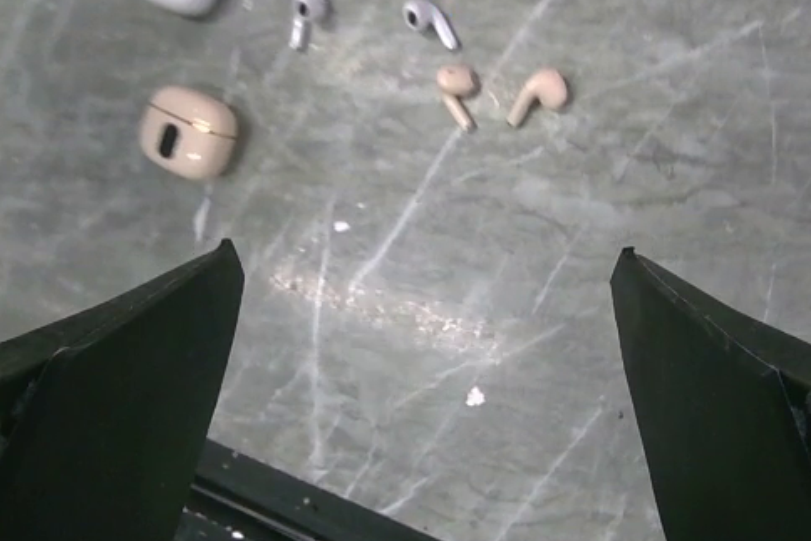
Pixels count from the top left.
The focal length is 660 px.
Edge to edge, the beige case located at [188, 133] spans 5.3 cm.
The camera is separated from the beige earbud located at [545, 87] by 29.2 cm.
The beige case located at [188, 133] and the beige earbud located at [545, 87] sit about 18.4 cm from each other.
